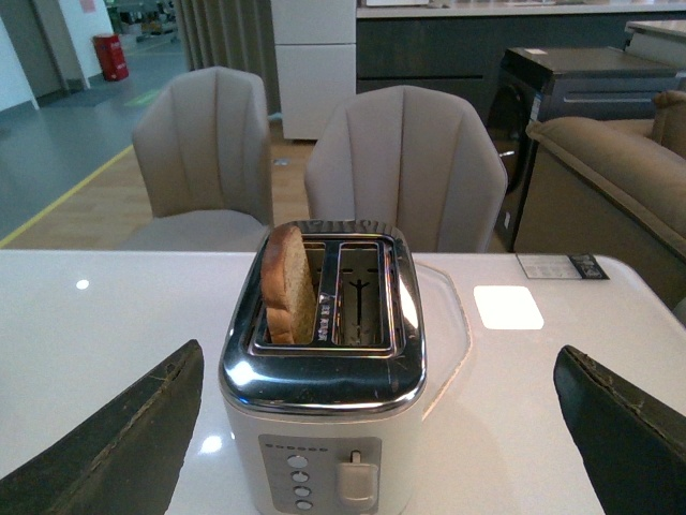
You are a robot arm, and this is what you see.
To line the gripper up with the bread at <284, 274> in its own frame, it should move 0.05 m left and 0.10 m down.
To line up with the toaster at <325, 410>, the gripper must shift left.
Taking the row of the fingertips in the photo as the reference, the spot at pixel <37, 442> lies below it.
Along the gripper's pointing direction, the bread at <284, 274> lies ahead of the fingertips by 0.20 m.
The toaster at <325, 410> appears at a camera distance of 0.27 m.
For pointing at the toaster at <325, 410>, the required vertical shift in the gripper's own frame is down.
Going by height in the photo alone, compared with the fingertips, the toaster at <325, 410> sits lower.
